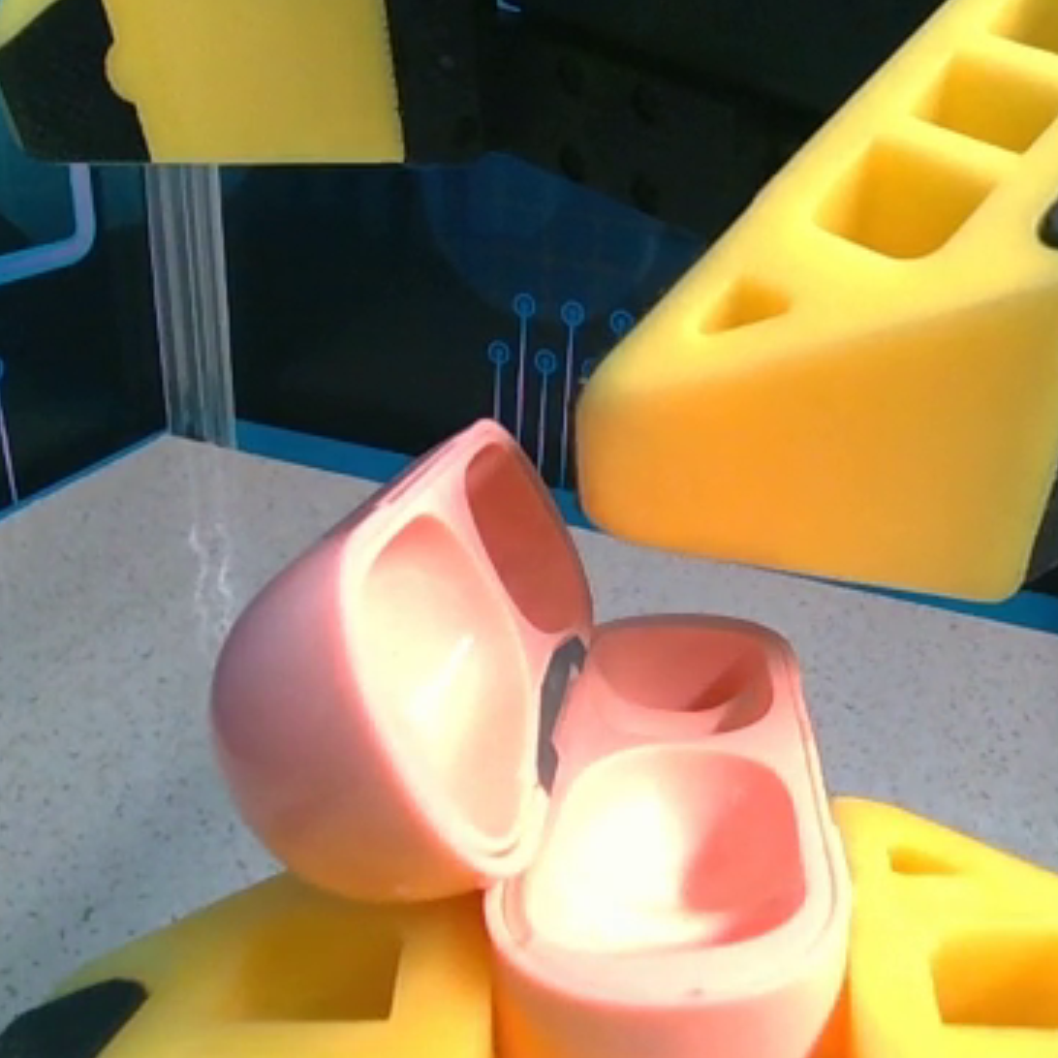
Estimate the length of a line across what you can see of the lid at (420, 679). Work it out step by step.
Actual span: about 2.1 cm
Edge pixels: (313, 551), (539, 820)
Span in pixels = sqrt((539 - 313)^2 + (820 - 551)^2) = 351 px
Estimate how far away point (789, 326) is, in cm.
7.8
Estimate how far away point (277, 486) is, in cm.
79.7
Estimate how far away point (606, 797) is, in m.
0.073
